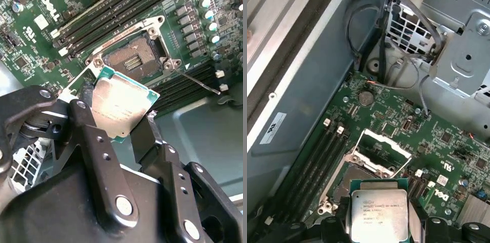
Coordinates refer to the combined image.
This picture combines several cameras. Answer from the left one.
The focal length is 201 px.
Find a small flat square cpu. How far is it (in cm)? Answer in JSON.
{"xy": [123, 104], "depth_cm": 14.2}
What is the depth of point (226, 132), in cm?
21.8
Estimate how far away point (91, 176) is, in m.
0.069
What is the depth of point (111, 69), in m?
0.134
